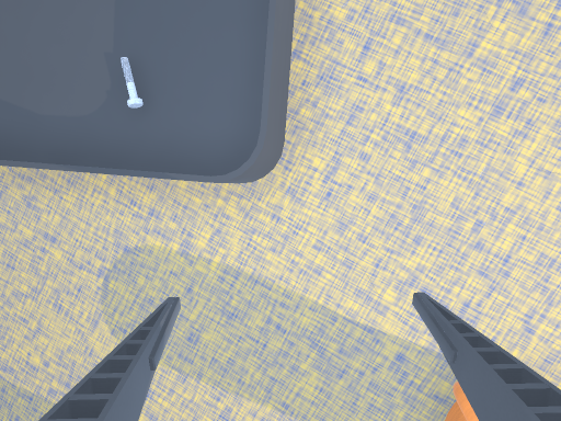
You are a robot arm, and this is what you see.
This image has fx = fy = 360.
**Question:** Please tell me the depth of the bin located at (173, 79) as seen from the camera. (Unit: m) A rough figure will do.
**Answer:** 0.28

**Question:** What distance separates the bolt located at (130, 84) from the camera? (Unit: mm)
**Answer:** 277

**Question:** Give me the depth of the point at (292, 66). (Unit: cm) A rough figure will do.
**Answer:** 26

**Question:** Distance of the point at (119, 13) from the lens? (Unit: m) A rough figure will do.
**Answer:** 0.28

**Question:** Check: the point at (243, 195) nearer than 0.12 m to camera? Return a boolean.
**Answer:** false

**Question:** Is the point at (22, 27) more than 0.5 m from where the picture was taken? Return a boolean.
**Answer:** false

